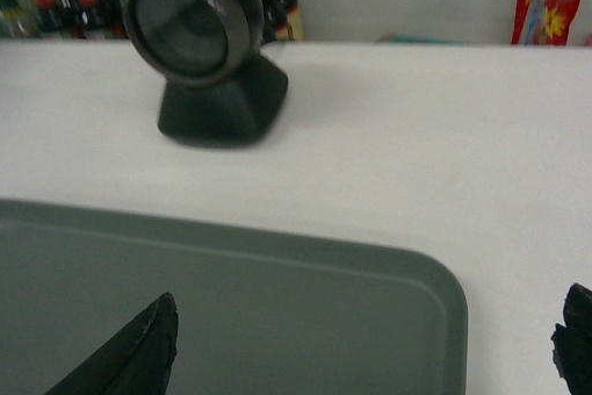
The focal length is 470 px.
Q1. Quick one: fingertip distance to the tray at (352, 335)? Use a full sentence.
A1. The Euclidean distance from the gripper fingertips to the tray at (352, 335) is 13.7 centimetres.

